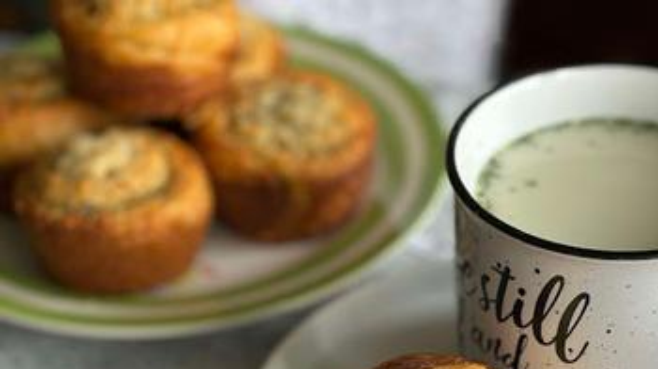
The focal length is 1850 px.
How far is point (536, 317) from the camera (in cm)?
48.2
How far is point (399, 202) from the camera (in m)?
0.637
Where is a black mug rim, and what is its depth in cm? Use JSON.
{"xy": [649, 251], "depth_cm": 46.0}
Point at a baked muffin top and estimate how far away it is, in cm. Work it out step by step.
Location: (106, 172)
Endpoints: (40, 191), (168, 153)
Span in pixels = sqrt((168 - 40)^2 + (191 - 153)^2) = 134 px
Physical span ≈ 4.3 cm
Distance = focal length * physical span / span in pixels = 1850 * 4.3 / 134 = 59.4 cm
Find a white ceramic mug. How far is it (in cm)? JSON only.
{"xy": [640, 309], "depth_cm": 47.1}
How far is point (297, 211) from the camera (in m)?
0.625
